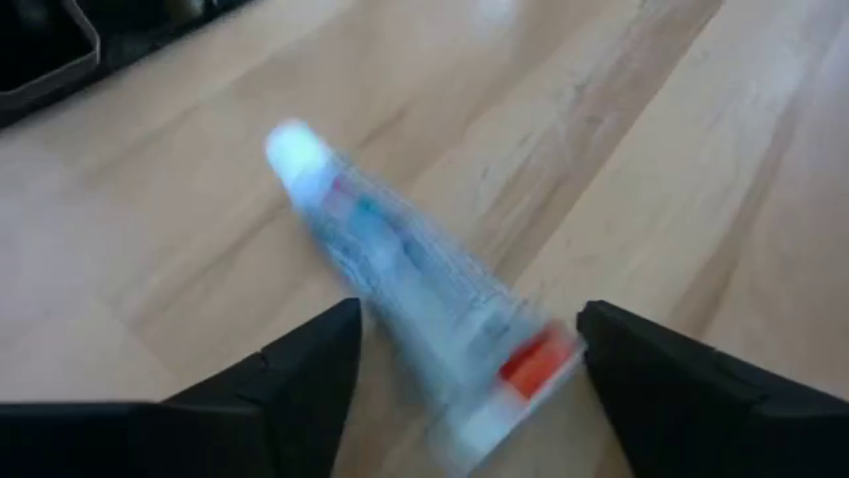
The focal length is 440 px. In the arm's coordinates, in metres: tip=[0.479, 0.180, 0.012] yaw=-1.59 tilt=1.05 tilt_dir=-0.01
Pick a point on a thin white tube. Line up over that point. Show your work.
Thin white tube: at (413, 278)
Going straight down, the gripper lands at: (470, 316)
Gap right in the image ~ -0.014 m
Gap up in the image ~ 0.001 m
Image right, in the arm's axes = (cos(yaw), sin(yaw)) = (cos(-1.59), sin(-1.59)) = (-0.019, -1.000)
Image up, in the arm's axes = (-sin(yaw), cos(yaw)) = (1.000, -0.019)
Move = gap right * image right + gap up * image up = -0.014 * (-0.019, -1.000) + 0.001 * (1.000, -0.019) = (0.001, 0.014) m
Target = tip + move = (0.479, 0.180) + (0.001, 0.014) = (0.480, 0.194) m
Length of the move = sqrt(0.001**2 + 0.014**2) = 0.014 m
Lined up to begin with (within 0.02 m)? 0.014 < 0.02, so yes
